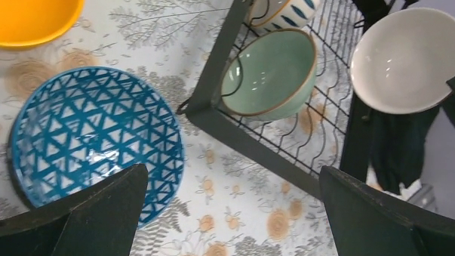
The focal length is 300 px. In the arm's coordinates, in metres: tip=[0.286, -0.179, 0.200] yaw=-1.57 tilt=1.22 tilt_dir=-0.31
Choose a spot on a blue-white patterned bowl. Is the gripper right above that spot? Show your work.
Blue-white patterned bowl: pixel (94, 121)
Where the gripper would land: (115, 186)
Gap right in the image ≈ -0.036 m
Gap up in the image ≈ 0.048 m
Image right, in the arm's axes = (cos(yaw), sin(yaw)) = (cos(-1.57), sin(-1.57)) = (0.001, -1.000)
Image up, in the arm's axes = (-sin(yaw), cos(yaw)) = (1.000, 0.001)
Move = gap right × image right + gap up × image up = -0.036 × (0.001, -1.000) + 0.048 × (1.000, 0.001) = (0.048, 0.036) m
Goal = tip + move = (0.286, -0.179) + (0.048, 0.036) = (0.334, -0.143) m
Length of the move = √(0.048² + 0.036²) = 0.060 m
Lined up (within 0.02 m)? 0.060 ≥ 0.02, so no
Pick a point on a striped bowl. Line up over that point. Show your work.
Striped bowl: pixel (289, 1)
Where the gripper would land: (115, 186)
Gap right in the image ≈ 0.133 m
Gap up in the image ≈ 0.206 m
Image right, in the arm's axes = (cos(yaw), sin(yaw)) = (cos(-1.57), sin(-1.57)) = (0.001, -1.000)
Image up, in the arm's axes = (-sin(yaw), cos(yaw)) = (1.000, 0.001)
Move = gap right × image right + gap up × image up = 0.133 × (0.001, -1.000) + 0.206 × (1.000, 0.001) = (0.206, -0.133) m
Goal = tip + move = (0.286, -0.179) + (0.206, -0.133) = (0.492, -0.312) m
Length of the move = √(0.206² + (-0.133)²) = 0.245 m
Already lined up (within 0.02 m)? 0.245 ≥ 0.02, so no
